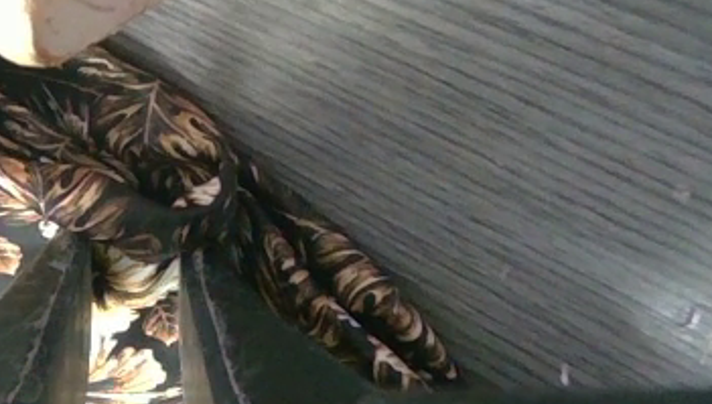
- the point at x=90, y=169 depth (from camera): 126 millimetres
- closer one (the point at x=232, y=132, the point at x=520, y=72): the point at x=520, y=72
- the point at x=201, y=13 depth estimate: 124 millimetres
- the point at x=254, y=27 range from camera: 121 millimetres
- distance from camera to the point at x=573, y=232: 114 millimetres
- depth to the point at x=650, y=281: 112 millimetres
